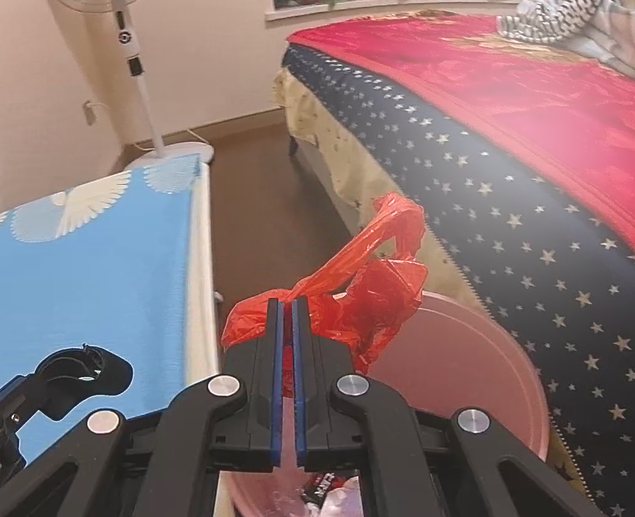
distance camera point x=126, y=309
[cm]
37 cm
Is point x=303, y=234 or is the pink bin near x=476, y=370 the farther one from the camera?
point x=303, y=234
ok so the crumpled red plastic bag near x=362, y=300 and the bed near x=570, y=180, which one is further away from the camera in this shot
the bed
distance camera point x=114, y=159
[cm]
138 cm
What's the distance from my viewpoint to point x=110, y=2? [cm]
97 cm
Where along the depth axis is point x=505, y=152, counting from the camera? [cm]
28 cm
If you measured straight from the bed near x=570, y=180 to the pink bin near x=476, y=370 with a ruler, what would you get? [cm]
19 cm
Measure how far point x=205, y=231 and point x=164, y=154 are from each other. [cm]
107 cm
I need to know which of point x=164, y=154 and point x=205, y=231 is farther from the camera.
point x=164, y=154
